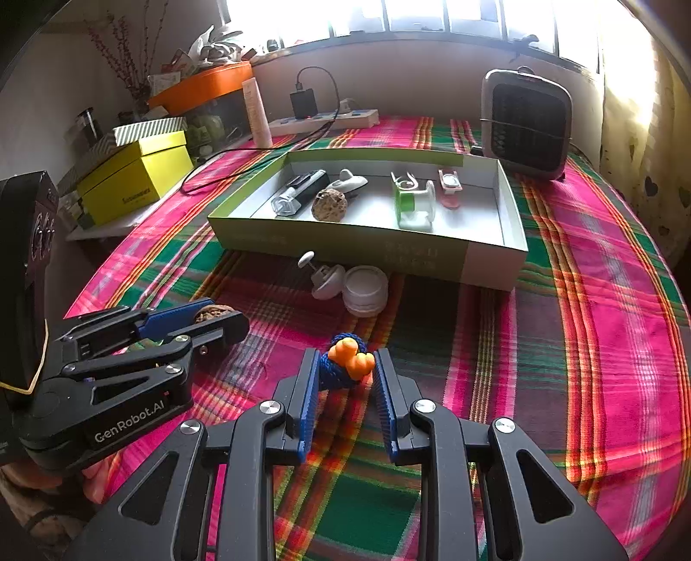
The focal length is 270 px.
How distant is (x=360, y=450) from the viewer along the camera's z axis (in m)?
0.106

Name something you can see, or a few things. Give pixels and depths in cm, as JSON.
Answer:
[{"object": "green-and-white spool", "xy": [412, 205], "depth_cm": 19.3}]

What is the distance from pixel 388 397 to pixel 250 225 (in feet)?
0.522

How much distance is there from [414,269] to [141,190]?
50.8 cm

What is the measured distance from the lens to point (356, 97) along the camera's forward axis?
0.521 meters

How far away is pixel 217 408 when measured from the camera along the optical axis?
0.128 metres

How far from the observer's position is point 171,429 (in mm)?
120

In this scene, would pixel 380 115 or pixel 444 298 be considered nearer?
pixel 444 298

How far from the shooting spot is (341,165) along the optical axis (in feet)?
0.909

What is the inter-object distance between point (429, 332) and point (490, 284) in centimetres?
5.3

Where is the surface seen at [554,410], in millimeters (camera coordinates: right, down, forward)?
(111, 64, 95)

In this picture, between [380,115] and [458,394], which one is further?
[380,115]

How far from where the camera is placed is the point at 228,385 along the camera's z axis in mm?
137

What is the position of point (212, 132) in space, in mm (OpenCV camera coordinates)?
(-317, -381, 504)

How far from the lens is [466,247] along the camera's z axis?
0.453 feet

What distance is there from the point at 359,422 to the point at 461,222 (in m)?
0.173

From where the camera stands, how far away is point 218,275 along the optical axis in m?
0.205

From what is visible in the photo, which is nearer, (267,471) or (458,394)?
(267,471)
